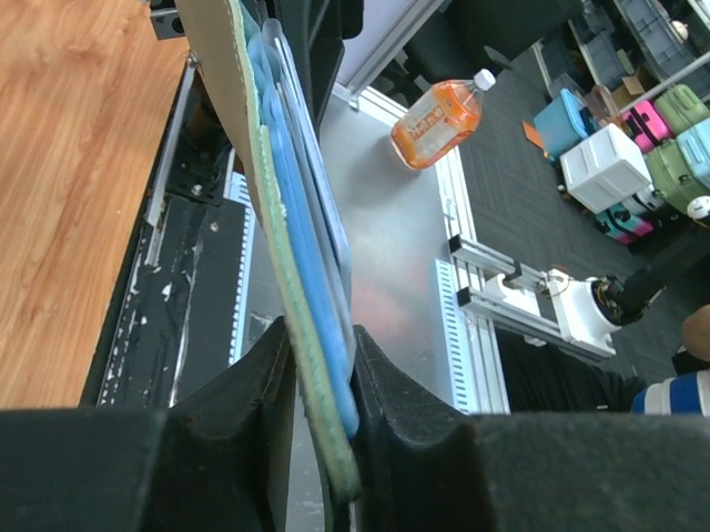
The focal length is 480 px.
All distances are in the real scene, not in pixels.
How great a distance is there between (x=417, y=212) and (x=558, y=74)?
4.504m

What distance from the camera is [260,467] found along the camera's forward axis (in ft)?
0.220

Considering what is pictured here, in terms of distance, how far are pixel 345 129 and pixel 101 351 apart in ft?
1.870

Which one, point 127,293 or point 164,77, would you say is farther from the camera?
point 164,77

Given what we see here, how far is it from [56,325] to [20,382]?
58 millimetres

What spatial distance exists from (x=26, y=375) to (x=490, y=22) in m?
2.383

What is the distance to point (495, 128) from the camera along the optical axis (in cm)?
354.6

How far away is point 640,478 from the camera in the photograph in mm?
33

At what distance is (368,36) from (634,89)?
4.066m

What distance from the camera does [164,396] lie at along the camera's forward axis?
450 millimetres

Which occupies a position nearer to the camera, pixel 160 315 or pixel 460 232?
pixel 160 315

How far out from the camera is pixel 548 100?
4.587 m

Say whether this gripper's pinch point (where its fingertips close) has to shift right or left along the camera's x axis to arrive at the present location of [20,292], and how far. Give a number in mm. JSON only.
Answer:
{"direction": "left", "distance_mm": 292}

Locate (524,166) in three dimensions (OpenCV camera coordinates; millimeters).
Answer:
(1206, -712, 3520)

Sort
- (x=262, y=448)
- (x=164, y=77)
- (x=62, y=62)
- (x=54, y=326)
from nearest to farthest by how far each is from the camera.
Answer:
(x=262, y=448) < (x=54, y=326) < (x=62, y=62) < (x=164, y=77)

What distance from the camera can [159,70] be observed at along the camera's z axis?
635 millimetres

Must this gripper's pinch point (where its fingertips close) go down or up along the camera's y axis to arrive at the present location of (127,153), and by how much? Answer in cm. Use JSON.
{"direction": "up", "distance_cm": 15.2}

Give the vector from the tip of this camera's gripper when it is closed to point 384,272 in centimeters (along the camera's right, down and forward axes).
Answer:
(5.3, -1.1, 58.6)

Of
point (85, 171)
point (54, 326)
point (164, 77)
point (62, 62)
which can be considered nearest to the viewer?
point (54, 326)

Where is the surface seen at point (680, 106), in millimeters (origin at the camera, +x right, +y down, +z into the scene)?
(2421, -1187, 3710)

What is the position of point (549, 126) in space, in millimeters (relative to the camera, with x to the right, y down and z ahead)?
(1571, -1129, 3987)

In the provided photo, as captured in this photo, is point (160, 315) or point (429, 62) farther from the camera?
point (429, 62)

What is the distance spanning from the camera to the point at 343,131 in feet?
2.746

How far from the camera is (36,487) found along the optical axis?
0.097 ft

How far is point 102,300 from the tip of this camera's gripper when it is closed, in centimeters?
38.7

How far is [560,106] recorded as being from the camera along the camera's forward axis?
3980 mm

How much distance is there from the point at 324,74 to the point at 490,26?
239.2cm
